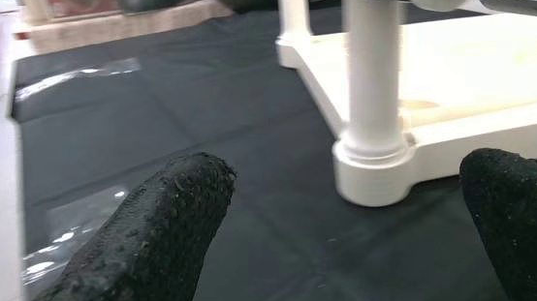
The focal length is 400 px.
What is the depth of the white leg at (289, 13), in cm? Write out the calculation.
True span ≈ 3.7 cm
Edges: (279, 13), (307, 14)
Span in the image = √((307 - 279)² + (14 - 13)²) = 28 px
Depth = focal length · true span / span in the image = 400 · 3.7 / 28 = 52.9 cm
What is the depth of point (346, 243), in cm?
23.4
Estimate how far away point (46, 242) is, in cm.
24.7
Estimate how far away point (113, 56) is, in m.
0.636
